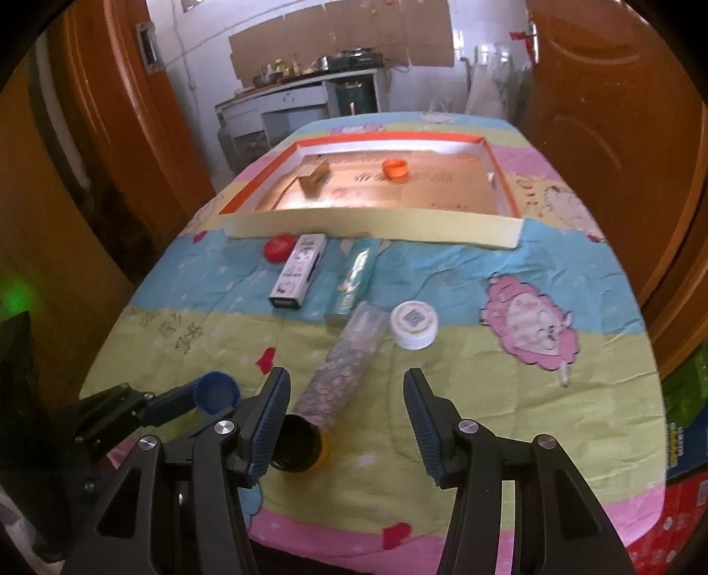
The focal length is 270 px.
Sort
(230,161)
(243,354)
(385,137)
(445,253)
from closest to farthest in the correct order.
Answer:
1. (243,354)
2. (445,253)
3. (385,137)
4. (230,161)

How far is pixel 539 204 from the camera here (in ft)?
0.798

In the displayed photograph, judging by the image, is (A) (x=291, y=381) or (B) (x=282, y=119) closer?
(A) (x=291, y=381)

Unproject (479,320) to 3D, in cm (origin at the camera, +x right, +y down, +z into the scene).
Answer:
(8.7, 1.2, 16.8)

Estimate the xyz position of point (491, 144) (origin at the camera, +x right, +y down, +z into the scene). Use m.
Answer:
(0.248, -0.276, 0.371)

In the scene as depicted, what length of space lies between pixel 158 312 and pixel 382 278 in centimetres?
22.1

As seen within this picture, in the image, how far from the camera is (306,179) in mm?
306

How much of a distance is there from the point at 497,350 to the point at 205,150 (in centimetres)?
316.3

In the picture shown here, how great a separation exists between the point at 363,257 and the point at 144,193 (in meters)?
0.312

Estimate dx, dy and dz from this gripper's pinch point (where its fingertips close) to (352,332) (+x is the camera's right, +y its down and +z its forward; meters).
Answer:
(0.000, -0.019, 0.030)

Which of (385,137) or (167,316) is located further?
(385,137)

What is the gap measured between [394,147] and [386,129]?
152 millimetres

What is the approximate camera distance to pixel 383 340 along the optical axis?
0.566 feet

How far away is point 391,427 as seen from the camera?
0.137m

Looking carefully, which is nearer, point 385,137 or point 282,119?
point 385,137

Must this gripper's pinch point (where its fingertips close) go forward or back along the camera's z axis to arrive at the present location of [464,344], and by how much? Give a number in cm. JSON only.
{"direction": "forward", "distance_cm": 3.0}

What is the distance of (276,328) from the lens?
19.5 centimetres

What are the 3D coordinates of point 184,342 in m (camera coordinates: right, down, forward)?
(-0.139, 0.033, 0.199)

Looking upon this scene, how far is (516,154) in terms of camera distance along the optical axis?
34.1 cm

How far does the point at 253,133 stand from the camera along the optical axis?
5.632 ft

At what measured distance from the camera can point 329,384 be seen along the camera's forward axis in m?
0.140

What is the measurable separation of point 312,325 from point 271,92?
1.905 metres

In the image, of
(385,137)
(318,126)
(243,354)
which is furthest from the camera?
(318,126)

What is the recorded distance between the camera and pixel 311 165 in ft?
1.058

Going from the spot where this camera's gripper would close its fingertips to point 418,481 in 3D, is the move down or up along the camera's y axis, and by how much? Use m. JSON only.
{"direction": "down", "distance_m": 0.055}

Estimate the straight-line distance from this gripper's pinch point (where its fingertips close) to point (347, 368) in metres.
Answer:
0.016

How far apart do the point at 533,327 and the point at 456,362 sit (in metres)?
0.065
